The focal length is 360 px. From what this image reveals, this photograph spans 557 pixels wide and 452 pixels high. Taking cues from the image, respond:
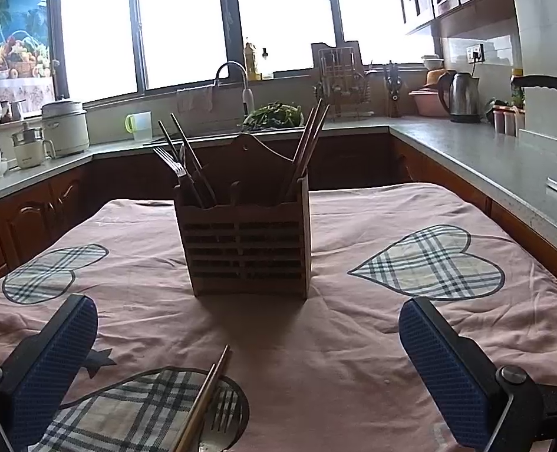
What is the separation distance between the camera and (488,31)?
1.306 metres

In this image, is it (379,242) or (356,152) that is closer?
(379,242)

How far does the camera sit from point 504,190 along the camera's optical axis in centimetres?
53.2

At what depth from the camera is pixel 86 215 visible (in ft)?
5.209

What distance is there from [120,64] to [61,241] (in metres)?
2.044

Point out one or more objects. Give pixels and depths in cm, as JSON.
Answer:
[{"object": "shiny metal fork", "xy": [203, 448], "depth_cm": 22.6}, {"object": "slatted wooden utensil box", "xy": [244, 248], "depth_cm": 41.0}, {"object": "pink cloth", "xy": [327, 378], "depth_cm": 28.9}]

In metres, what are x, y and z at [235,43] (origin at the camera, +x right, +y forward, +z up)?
(-0.257, 2.075, 1.149)

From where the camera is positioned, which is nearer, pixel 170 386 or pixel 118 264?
pixel 170 386

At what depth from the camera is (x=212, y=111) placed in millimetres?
2024

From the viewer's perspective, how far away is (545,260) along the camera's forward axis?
1.334 feet

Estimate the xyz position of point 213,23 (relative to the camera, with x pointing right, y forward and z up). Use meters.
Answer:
(-0.405, 2.056, 1.299)

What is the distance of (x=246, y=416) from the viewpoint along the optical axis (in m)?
0.255

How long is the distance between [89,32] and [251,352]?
269.0 cm

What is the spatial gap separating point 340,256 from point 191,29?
7.068ft

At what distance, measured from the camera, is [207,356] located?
0.327m

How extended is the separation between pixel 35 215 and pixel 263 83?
1403mm

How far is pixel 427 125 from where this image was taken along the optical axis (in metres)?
1.360

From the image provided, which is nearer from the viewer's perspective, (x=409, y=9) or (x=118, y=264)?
(x=118, y=264)
